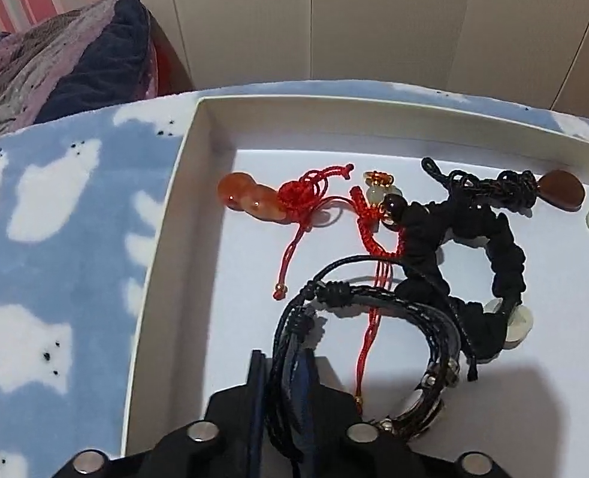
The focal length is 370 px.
- Which of the two, the blue cloud-print blanket near (0, 273) or the point at (569, 192), is further from the camera?
- The point at (569, 192).
- Is it the case that the point at (378, 70) lies farther from the camera than the point at (57, 365)?
- Yes.
- Tell me which of the point at (332, 8) and the point at (523, 474) sits nearer to the lens.
- The point at (523, 474).
- What depth would a depth sensor at the camera report for the point at (266, 407)?
- ~11.1 centimetres.
- How far back from the lens is the point at (20, 312)?
- ~13.4 centimetres.
- Checking: how far is the point at (332, 8) from the blue cloud-print blanket near (0, 273)?
- ~87.7 centimetres.
